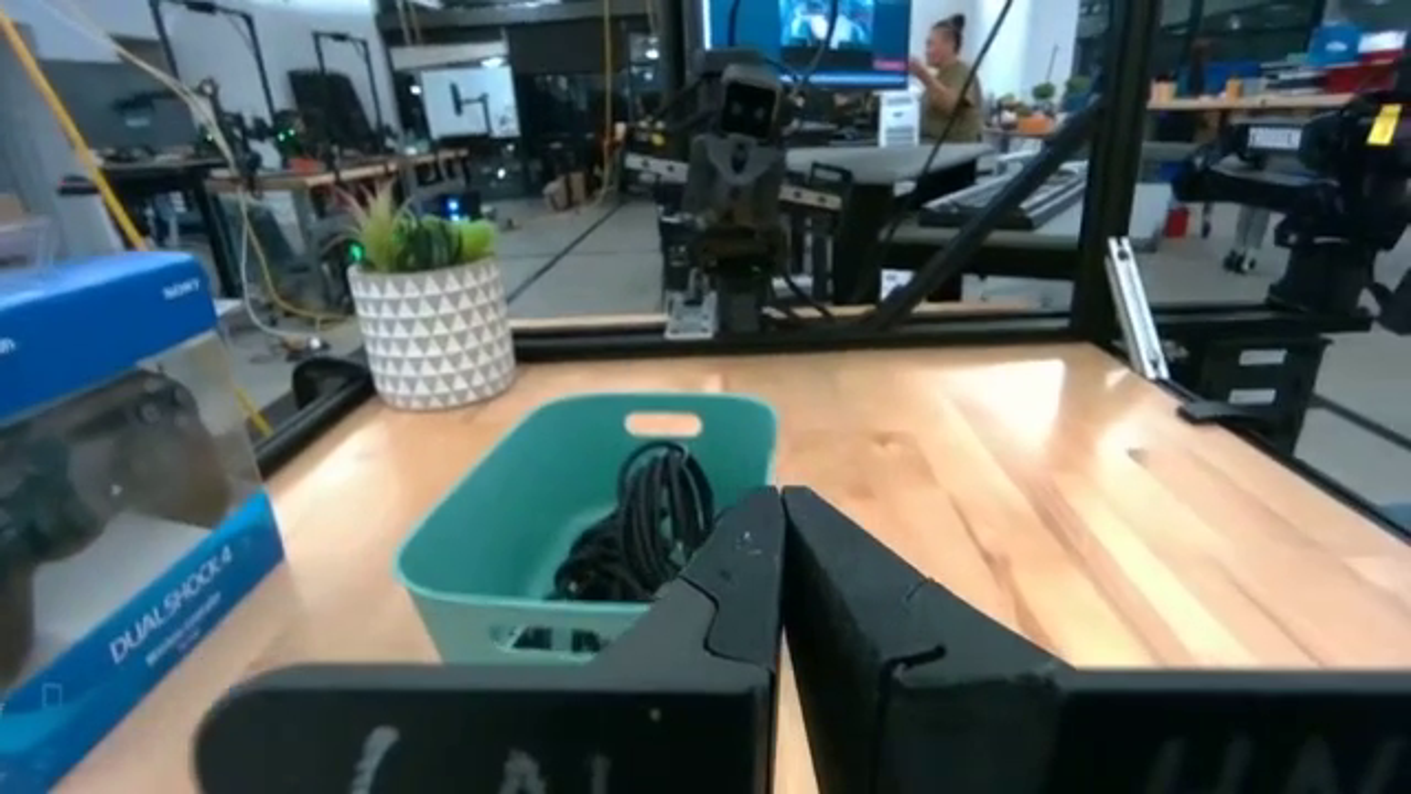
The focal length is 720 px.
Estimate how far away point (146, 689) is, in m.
0.334
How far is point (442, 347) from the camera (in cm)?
63.9
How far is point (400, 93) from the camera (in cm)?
541.2
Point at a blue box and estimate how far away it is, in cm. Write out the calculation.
Pixel: (139, 532)
Endpoints: (141, 254), (141, 700)
Apparent size = 700 − 254 = 446 px
Actual size ≈ 21.2 cm
Depth = focal length × actual size ÷ apparent size = 720 × 21.2 ÷ 446 = 34.2 cm
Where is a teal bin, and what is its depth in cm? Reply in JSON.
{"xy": [481, 554], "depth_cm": 35.4}
